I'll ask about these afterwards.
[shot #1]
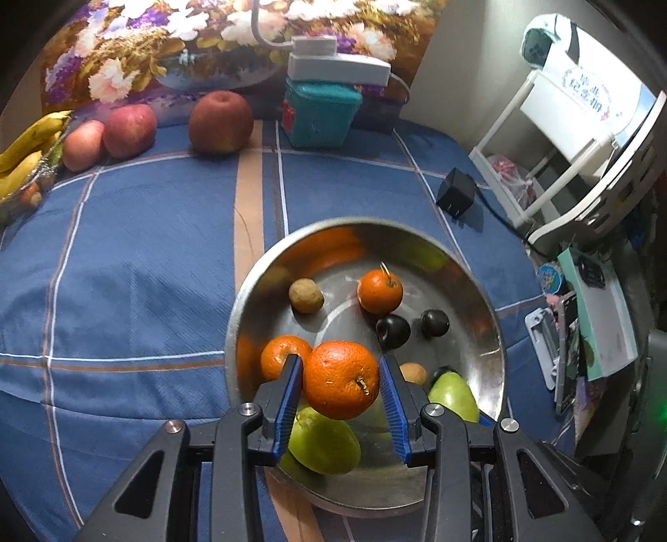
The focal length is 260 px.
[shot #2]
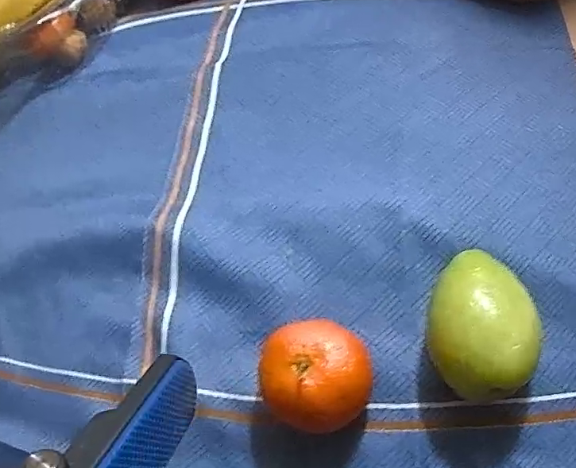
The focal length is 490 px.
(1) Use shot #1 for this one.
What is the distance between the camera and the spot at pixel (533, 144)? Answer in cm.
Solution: 47.0 cm.
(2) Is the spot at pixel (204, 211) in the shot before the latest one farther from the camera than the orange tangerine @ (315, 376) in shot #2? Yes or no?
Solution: Yes.
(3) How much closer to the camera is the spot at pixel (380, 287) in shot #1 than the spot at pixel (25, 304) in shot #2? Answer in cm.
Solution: 3.5 cm.
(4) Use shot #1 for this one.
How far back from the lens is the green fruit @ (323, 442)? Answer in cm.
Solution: 13.0 cm.
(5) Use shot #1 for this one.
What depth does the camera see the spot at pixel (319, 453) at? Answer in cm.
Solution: 12.7 cm.
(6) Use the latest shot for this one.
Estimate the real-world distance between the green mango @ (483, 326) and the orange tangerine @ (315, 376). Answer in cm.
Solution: 5.5 cm.
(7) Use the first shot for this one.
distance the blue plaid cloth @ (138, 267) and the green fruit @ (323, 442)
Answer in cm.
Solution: 19.2 cm.
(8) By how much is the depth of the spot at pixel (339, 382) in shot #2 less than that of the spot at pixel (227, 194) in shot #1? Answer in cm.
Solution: 6.5 cm.
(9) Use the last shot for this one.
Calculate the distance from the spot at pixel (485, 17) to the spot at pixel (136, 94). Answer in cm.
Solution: 20.1 cm.
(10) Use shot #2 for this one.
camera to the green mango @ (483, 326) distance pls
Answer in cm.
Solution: 14.0 cm.
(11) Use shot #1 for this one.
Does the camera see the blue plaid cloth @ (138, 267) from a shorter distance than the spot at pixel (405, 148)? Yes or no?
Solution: Yes.
